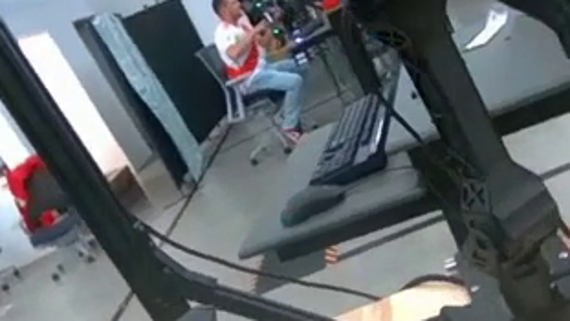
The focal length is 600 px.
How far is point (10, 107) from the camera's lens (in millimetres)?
577

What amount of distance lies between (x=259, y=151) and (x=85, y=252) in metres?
1.886

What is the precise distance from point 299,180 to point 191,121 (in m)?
4.721

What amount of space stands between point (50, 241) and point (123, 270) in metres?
5.183

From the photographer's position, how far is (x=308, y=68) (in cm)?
505.3

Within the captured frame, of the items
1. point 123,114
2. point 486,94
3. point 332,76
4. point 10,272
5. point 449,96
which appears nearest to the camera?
point 449,96

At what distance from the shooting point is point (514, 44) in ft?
3.615

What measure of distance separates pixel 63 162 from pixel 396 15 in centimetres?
34.8

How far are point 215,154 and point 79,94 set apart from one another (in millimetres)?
1478

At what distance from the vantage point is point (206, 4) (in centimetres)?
579.9

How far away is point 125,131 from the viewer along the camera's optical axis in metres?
5.926

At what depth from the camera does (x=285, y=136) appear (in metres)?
5.270

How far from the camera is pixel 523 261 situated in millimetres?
601

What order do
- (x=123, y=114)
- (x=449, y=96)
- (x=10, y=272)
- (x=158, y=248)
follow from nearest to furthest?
(x=449, y=96) < (x=158, y=248) < (x=10, y=272) < (x=123, y=114)

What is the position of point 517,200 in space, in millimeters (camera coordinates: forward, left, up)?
(567, -222, -39)

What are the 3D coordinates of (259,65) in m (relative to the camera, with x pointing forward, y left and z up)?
(5.102, 0.219, 0.787)

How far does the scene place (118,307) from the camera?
3903 mm

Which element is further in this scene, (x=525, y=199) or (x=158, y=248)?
(x=158, y=248)

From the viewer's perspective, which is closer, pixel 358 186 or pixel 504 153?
pixel 504 153

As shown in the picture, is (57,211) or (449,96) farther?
(57,211)

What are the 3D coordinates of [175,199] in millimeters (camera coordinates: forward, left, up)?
(5721, 1068, -379)

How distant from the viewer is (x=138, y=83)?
226.34 inches

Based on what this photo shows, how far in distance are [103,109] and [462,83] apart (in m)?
5.682
